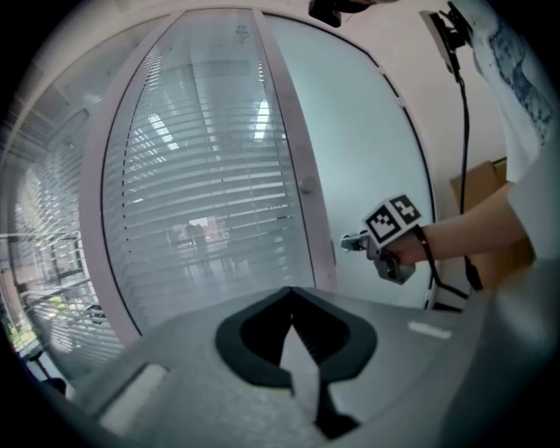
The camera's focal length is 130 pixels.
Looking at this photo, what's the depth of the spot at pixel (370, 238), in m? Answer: Approximately 0.238 metres.
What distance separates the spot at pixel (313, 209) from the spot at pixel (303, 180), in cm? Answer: Close to 5.9 centimetres.
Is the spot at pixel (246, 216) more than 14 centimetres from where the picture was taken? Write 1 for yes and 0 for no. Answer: 1
